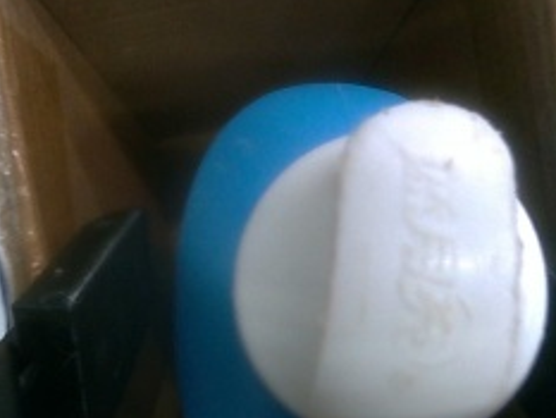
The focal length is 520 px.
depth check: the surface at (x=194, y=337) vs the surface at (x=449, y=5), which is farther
the surface at (x=449, y=5)
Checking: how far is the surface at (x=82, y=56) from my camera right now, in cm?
about 13 centimetres
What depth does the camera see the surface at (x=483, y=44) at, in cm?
about 11 centimetres
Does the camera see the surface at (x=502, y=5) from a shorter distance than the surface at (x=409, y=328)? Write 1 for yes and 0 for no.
0
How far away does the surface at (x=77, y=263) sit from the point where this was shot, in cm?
about 7 centimetres
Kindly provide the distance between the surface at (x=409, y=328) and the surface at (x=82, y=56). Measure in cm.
about 11 centimetres
